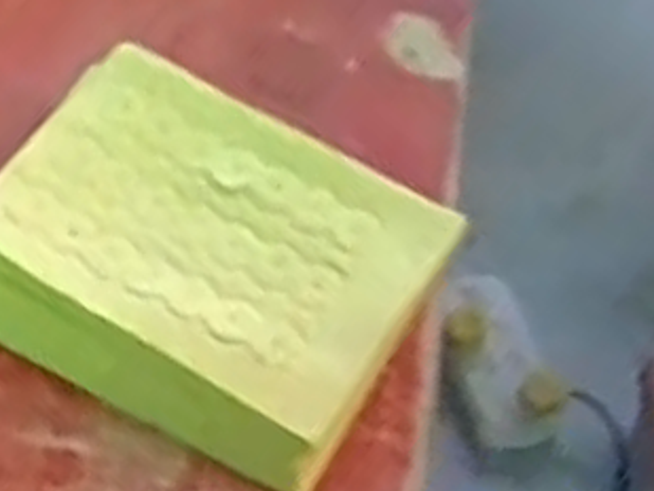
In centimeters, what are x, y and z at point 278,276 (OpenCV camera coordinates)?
(-1.8, 1.1, 54.0)

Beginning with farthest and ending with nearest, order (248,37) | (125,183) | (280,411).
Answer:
1. (248,37)
2. (125,183)
3. (280,411)

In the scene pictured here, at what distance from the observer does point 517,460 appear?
1.610 metres

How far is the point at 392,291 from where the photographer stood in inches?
21.19

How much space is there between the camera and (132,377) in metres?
0.529

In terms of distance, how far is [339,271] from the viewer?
54.4cm

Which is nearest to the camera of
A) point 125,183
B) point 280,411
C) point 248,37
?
point 280,411

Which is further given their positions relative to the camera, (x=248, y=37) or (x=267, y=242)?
(x=248, y=37)

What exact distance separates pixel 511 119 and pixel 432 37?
1.018m

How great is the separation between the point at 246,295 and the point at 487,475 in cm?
103.3

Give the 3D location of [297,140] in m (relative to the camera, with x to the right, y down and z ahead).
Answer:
(-0.012, -0.042, 0.576)

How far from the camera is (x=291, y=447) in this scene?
0.509 m

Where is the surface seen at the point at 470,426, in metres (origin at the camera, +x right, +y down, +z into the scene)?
(0.155, 0.196, 1.609)

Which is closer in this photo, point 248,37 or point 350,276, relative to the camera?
point 350,276

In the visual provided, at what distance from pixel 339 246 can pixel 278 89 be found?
0.135 meters

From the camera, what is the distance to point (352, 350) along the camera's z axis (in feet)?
1.715

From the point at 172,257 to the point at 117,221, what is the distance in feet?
0.087

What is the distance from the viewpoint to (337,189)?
0.568 meters

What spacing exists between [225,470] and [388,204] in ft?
0.395

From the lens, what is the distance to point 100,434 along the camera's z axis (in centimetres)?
53.7

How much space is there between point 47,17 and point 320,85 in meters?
0.131

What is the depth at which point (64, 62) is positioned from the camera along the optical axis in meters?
0.642
